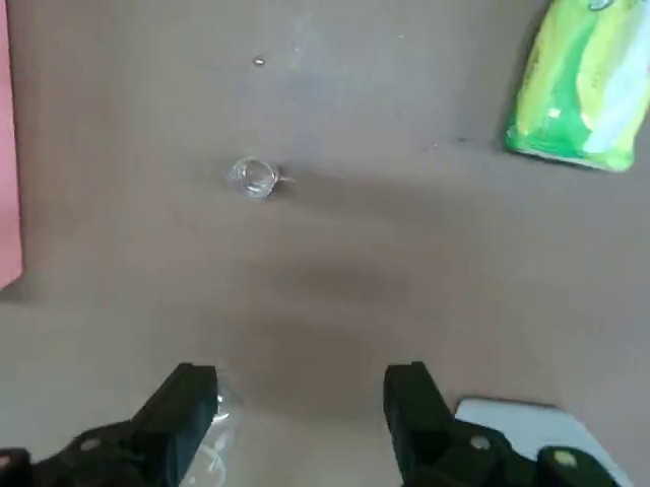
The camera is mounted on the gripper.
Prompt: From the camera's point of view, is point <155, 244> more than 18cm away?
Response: Yes

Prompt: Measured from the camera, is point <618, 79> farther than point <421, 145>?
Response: No

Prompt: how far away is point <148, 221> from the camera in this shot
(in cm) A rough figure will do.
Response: 41

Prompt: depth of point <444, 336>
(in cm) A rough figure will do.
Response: 44

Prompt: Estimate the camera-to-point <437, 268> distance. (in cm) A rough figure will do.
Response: 42

